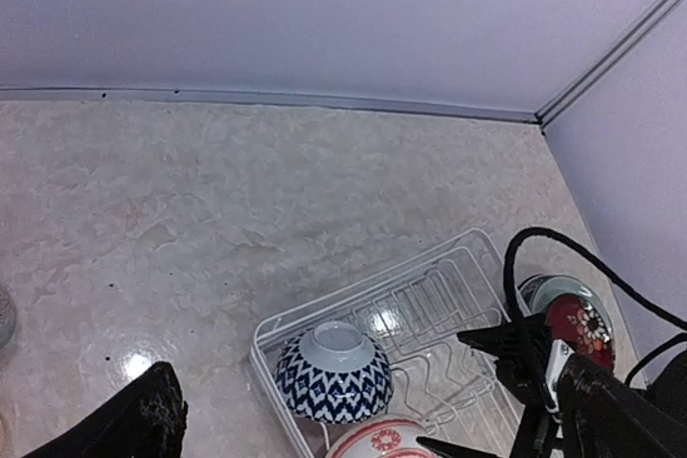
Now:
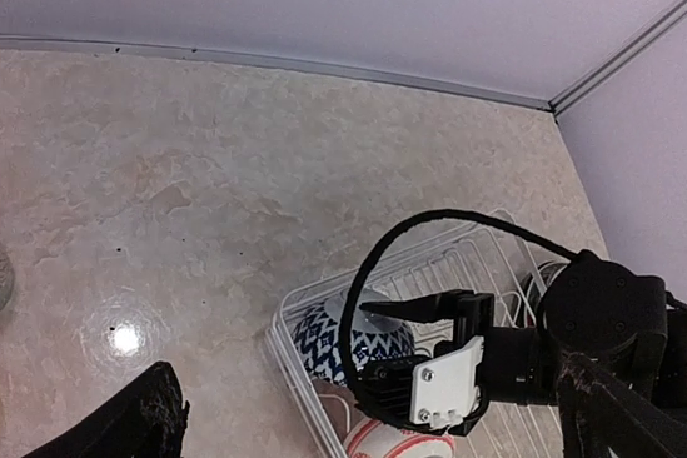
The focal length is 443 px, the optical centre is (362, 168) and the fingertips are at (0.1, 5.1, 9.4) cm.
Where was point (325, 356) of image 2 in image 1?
[304, 397]
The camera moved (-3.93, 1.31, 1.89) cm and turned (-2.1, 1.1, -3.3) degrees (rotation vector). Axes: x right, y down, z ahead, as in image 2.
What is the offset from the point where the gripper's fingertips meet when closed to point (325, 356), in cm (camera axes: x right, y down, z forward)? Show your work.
In image 1: (304, 397)
Lens distortion: too large to triangulate
Depth by eye ≈ 33.7 cm
Right of the camera ≈ -3.0 cm
Down from the camera ≈ 15.2 cm
Offset = (right, down, depth) - fingertips = (-3.0, 15.2, 33.7) - (0.1, 5.1, 9.4) = (-3.1, 10.1, 24.3) cm
Would the fingertips close on that exact spot? no
